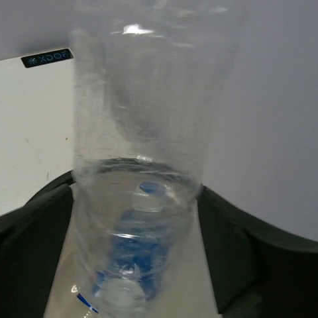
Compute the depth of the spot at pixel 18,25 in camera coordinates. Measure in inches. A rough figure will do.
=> About 20 in from the camera.
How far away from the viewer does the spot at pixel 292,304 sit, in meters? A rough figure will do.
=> That's 0.06 m.
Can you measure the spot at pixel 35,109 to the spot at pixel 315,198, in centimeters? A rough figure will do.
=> Around 49 cm.
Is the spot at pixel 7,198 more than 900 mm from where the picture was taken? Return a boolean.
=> false
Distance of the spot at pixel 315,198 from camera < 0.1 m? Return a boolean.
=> false
